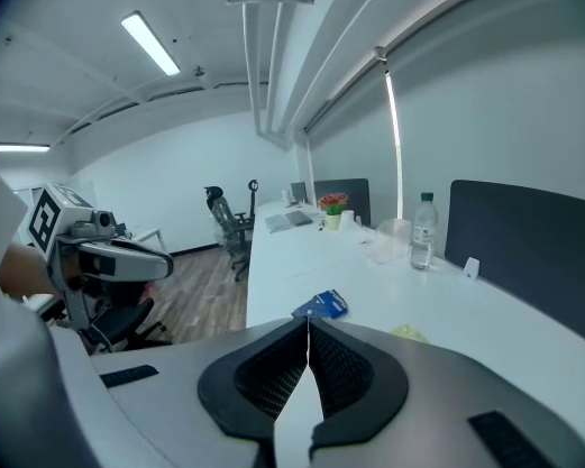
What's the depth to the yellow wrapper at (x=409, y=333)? approx. 24 cm
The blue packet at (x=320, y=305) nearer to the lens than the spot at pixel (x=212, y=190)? yes
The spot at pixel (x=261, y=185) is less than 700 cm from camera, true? yes
